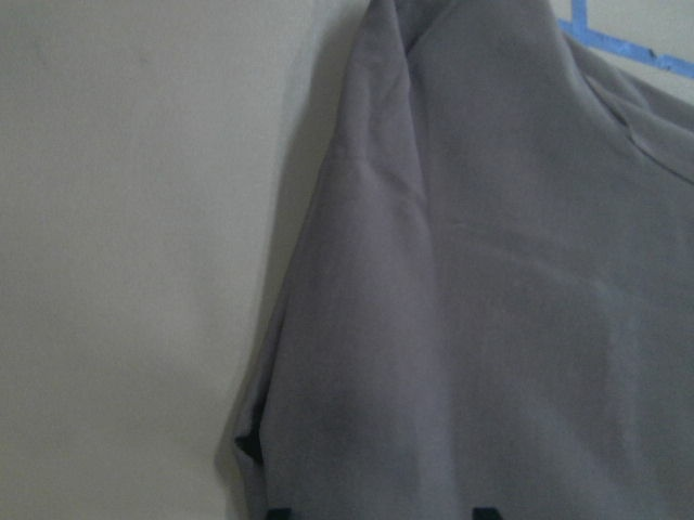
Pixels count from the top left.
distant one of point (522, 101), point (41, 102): Point (522, 101).
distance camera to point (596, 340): 9 inches.
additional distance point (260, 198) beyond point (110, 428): 1 inch.
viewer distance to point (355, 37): 8 inches.
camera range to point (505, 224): 9 inches.
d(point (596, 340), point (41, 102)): 9 inches.
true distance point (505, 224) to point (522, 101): 2 inches.
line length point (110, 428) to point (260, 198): 4 inches.
